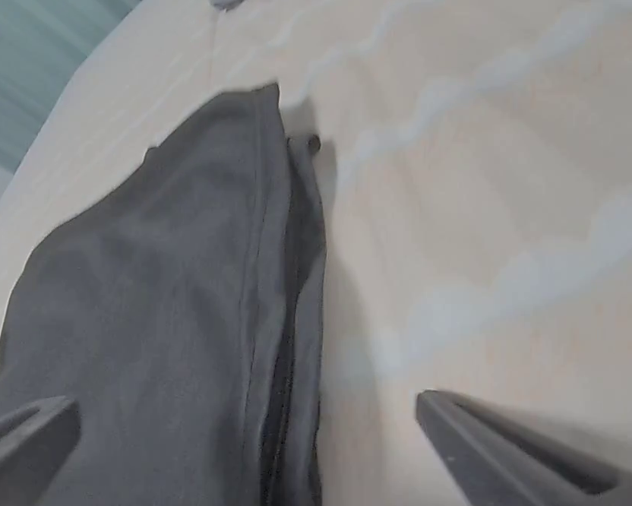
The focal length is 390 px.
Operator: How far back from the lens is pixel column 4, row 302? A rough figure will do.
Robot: Somewhere near 39 cm.
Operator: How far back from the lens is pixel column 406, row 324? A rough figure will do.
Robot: Somewhere near 12 cm.
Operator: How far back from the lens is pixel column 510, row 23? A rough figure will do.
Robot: Somewhere near 14 cm.
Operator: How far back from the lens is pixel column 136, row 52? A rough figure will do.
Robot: Somewhere near 60 cm.
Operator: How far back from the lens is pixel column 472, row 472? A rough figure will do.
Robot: Somewhere near 8 cm.
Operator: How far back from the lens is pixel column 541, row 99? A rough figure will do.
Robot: Somewhere near 12 cm.
